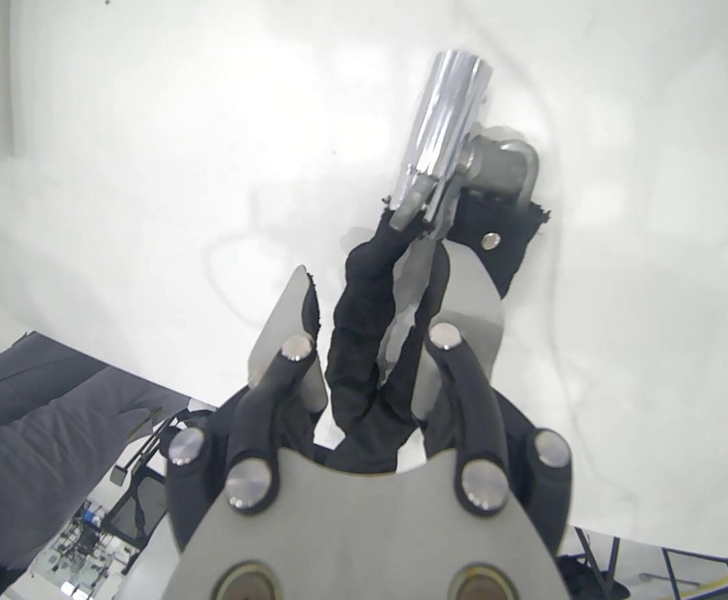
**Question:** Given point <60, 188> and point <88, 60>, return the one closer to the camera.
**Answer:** Pretty sure it's point <88, 60>.

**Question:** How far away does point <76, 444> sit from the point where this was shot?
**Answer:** Its depth is about 66.9 centimetres.

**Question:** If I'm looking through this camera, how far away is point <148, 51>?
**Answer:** About 11.6 centimetres.

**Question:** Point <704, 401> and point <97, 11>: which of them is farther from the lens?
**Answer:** My answer is point <704, 401>.

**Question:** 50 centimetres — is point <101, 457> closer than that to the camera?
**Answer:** No.

